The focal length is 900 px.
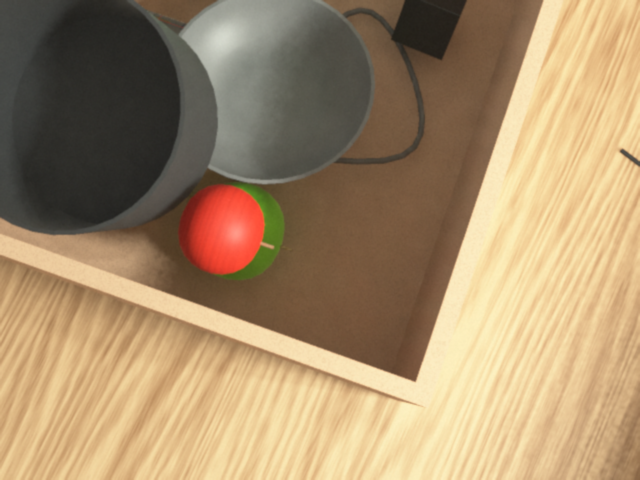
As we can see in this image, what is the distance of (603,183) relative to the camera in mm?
780

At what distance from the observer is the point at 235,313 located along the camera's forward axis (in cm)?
75.8

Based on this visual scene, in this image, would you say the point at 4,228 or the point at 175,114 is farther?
the point at 4,228

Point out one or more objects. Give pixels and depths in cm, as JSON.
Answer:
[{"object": "bowl", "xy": [282, 85], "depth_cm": 73.5}]

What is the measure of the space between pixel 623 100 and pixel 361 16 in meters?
0.243

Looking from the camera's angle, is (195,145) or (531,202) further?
(531,202)

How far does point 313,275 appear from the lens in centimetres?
76.4

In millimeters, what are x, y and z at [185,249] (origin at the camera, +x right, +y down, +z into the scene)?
(-96, 7, 640)

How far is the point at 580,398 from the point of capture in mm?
751

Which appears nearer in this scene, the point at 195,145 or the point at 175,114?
the point at 195,145

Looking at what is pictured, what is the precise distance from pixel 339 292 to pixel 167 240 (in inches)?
6.05

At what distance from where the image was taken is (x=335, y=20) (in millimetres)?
720

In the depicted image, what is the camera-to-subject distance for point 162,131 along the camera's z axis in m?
0.676

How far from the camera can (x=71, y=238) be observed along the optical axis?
0.768m

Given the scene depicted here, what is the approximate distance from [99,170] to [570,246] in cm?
39.7

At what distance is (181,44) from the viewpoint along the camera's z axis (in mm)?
625

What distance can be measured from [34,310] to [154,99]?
22.0 cm

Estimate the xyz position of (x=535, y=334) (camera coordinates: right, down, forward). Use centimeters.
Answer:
(18.2, 8.0, 75.9)
